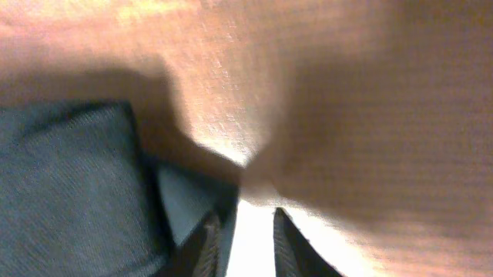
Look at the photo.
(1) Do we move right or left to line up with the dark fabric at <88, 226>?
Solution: left
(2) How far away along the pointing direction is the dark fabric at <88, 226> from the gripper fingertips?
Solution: about 0.4 inches
